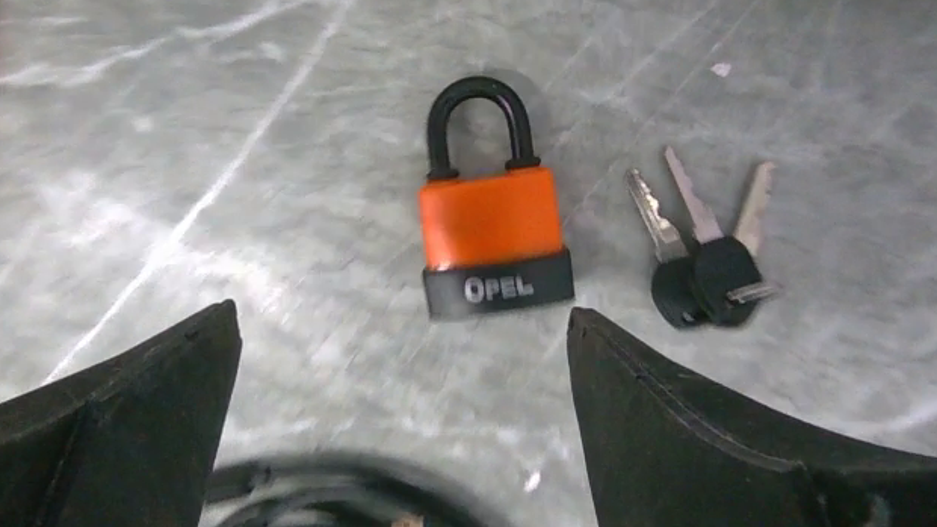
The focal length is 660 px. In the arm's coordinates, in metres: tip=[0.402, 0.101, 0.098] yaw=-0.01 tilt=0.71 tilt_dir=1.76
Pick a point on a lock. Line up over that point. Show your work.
Lock: pixel (500, 269)
Where the gripper would land: (438, 266)
Offset right in the picture ≈ 0.019 m
Offset up in the picture ≈ -0.001 m
Picture right, in the arm's axes = (cos(yaw), sin(yaw)) = (cos(-0.01), sin(-0.01)) = (1.000, -0.010)
Picture up, in the arm's axes = (-sin(yaw), cos(yaw)) = (0.010, 1.000)
Move = offset right * picture right + offset up * picture up = 0.019 * (1.000, -0.010) + (-0.001) * (0.010, 1.000) = (0.019, -0.001) m
Goal = tip + move = (0.402, 0.101) + (0.019, -0.001) = (0.421, 0.100) m
Length of the move = sqrt(0.019^2 + (-0.001)^2) = 0.019 m
Already lined up (within 0.02 m)? 0.019 < 0.02, so yes
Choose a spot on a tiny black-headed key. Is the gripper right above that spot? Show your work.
Tiny black-headed key: pixel (727, 284)
Where the gripper would land: (438, 266)
Offset right in the picture ≈ 0.087 m
Offset up in the picture ≈ -0.005 m
Picture right, in the arm's axes = (cos(yaw), sin(yaw)) = (cos(-0.01), sin(-0.01)) = (1.000, -0.010)
Picture up, in the arm's axes = (-sin(yaw), cos(yaw)) = (0.010, 1.000)
Move = offset right * picture right + offset up * picture up = 0.087 * (1.000, -0.010) + (-0.005) * (0.010, 1.000) = (0.087, -0.006) m
Goal = tip + move = (0.402, 0.101) + (0.087, -0.006) = (0.489, 0.095) m
Length of the move = sqrt(0.087^2 + (-0.006)^2) = 0.087 m
Lined up (within 0.02 m)? 0.087 >= 0.02, so no
